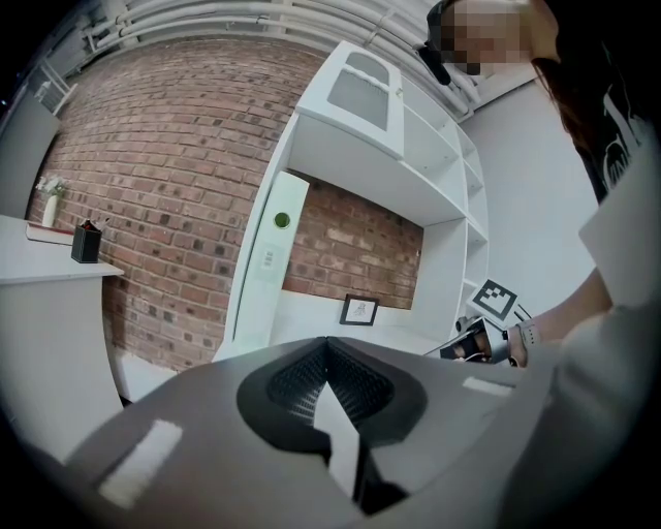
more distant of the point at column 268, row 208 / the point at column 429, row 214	the point at column 429, row 214
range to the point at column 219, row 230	49 cm
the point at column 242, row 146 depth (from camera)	50 cm
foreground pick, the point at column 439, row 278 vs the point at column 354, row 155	the point at column 354, row 155
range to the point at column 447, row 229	58 cm
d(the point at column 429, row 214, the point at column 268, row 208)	65 cm
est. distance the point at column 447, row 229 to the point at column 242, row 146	94 cm
